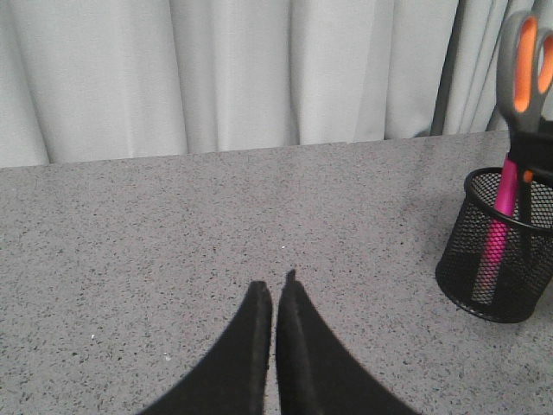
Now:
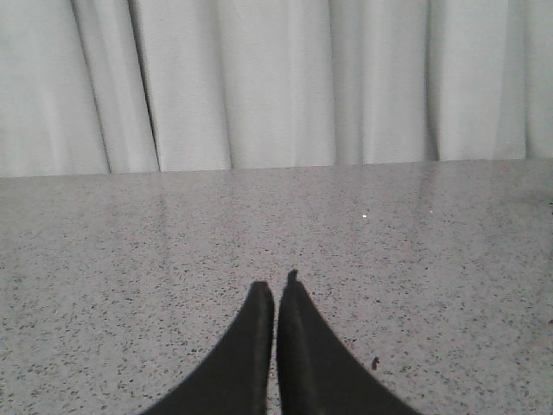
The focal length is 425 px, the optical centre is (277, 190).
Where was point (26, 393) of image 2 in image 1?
out of view
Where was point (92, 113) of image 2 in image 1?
out of view
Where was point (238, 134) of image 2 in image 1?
[50, 116]
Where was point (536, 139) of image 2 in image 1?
[394, 116]
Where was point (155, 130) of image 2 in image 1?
out of view
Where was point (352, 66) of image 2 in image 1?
[198, 36]
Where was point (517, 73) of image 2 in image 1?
[382, 54]
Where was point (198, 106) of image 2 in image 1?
out of view
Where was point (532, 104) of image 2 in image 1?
[394, 81]
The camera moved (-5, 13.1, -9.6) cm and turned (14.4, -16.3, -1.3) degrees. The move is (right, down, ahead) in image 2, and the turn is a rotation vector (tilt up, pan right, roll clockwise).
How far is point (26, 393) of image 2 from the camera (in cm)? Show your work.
In image 1: out of view, so can't triangulate
Depth ~ 23.6 cm
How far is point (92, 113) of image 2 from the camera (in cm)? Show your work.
In image 1: out of view, so can't triangulate
Depth ~ 61.5 cm
